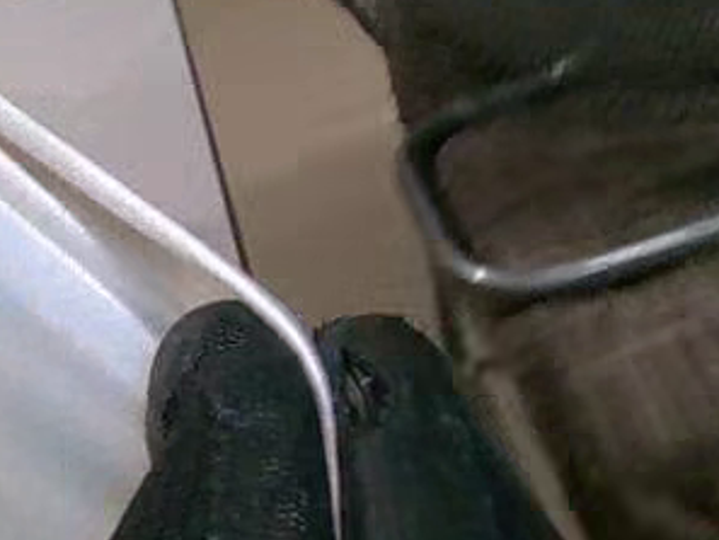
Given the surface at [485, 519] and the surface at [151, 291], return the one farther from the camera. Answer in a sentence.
The surface at [151, 291] is the more distant one.
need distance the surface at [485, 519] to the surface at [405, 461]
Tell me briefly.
Around 0.7 cm, point to point.
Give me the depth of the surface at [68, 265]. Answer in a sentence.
The camera is 10.3 cm from the surface at [68, 265].
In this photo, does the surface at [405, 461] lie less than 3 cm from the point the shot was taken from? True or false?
False.
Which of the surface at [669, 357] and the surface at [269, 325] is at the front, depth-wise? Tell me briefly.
Going with the surface at [269, 325].
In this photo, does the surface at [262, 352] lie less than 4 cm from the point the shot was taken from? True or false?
False.
